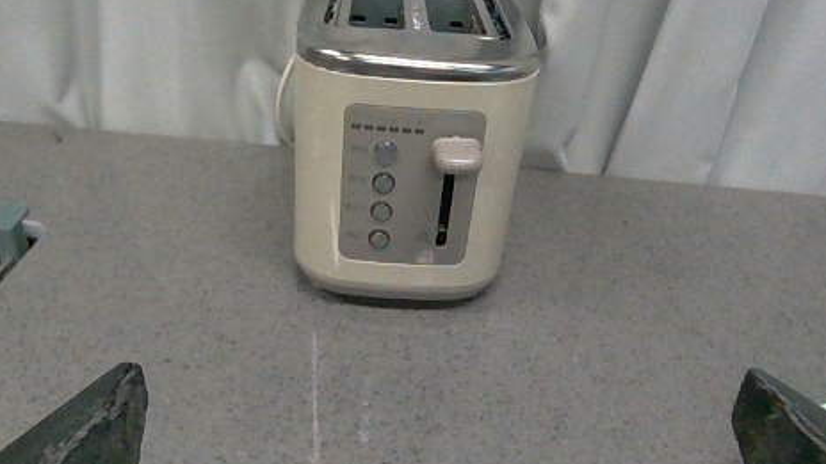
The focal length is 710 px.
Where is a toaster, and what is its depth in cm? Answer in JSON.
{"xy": [413, 66], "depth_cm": 40.9}
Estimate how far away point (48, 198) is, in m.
0.623
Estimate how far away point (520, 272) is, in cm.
56.3
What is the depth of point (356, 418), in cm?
42.0
